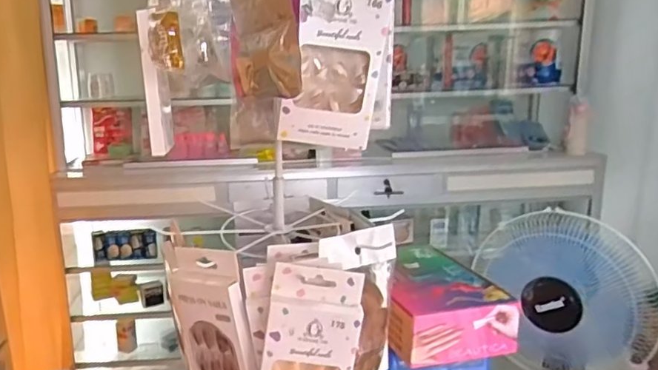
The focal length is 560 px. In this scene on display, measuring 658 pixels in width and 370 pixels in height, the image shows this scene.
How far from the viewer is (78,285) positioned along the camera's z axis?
2.052m

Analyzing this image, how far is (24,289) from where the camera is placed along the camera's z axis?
1.437 meters

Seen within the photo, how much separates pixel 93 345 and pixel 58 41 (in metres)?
1.214

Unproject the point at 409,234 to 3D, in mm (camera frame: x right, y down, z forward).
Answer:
(286, 182, 2084)

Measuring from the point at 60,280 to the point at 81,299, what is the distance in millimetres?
429

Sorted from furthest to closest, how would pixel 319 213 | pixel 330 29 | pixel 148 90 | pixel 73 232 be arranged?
1. pixel 73 232
2. pixel 319 213
3. pixel 148 90
4. pixel 330 29

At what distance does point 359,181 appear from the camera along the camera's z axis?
1910 millimetres

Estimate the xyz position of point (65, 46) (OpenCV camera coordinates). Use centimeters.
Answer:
(-97.5, -51.3, 197.2)

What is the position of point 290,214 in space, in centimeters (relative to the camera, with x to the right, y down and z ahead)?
(-4.1, 3.0, 56.9)

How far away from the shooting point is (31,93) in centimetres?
157.8

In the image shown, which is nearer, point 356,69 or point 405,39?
point 356,69

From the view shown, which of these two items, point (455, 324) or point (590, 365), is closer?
point (455, 324)

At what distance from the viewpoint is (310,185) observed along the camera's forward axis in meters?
1.858

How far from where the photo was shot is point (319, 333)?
0.413 meters

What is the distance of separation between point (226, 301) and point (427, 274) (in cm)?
40.7

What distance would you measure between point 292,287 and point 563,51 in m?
2.205

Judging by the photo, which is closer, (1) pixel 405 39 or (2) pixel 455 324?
(2) pixel 455 324

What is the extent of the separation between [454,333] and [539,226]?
83.1 cm

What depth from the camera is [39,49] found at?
1.679 meters

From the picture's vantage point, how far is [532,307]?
1399mm

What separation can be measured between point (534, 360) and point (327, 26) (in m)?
1.272

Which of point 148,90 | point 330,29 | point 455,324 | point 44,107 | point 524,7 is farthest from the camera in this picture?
point 524,7

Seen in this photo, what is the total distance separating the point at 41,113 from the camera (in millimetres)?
1670
